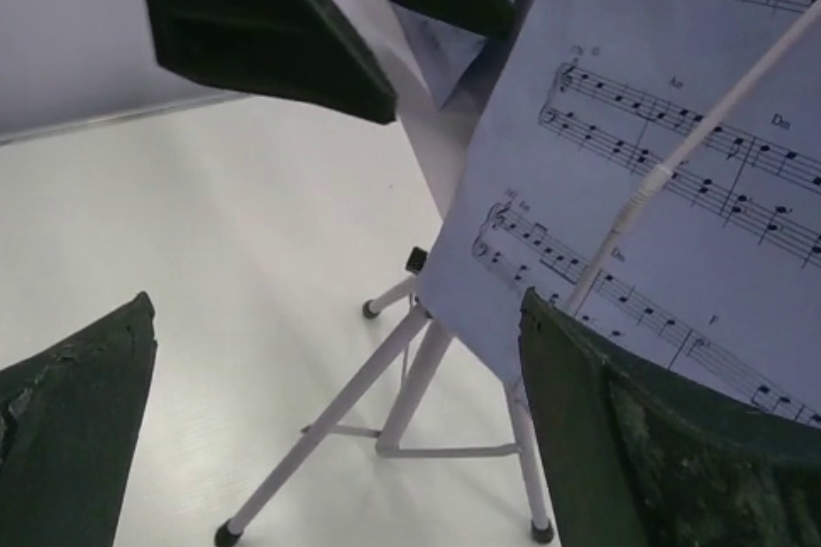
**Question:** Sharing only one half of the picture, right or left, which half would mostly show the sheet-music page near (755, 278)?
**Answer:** right

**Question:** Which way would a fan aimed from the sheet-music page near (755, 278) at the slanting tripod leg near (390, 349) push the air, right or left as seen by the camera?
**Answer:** left

